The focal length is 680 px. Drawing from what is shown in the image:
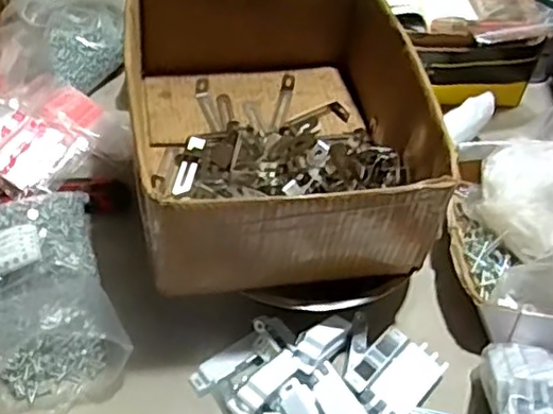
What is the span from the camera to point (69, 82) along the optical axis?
2.691 feet

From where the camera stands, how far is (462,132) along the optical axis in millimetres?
771

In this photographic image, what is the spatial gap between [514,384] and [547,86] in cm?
51.9

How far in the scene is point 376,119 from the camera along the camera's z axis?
71.5cm

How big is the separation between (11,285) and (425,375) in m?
0.377

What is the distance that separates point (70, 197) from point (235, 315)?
0.706 feet

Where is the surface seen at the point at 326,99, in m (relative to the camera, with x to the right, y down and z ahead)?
(0.055, -0.119, 0.763)

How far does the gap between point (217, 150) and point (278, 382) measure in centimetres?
23.7

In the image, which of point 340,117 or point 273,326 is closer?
point 273,326

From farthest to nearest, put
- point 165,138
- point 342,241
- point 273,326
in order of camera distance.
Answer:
1. point 165,138
2. point 273,326
3. point 342,241

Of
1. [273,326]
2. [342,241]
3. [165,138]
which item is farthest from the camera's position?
[165,138]

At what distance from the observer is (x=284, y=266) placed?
580 millimetres

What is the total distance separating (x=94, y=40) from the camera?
0.835 meters

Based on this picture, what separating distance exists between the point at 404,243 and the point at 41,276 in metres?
0.323

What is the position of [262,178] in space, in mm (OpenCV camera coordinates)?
(-13, -27, 650)

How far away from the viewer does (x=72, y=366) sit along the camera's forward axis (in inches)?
23.59

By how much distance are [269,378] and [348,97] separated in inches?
13.94

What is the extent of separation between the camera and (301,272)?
0.594 metres

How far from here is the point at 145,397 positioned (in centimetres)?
59.5

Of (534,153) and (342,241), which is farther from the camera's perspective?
(534,153)

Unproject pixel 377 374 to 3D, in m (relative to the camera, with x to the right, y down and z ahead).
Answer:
(0.089, 0.147, 0.596)

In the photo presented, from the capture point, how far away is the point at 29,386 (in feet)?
1.917
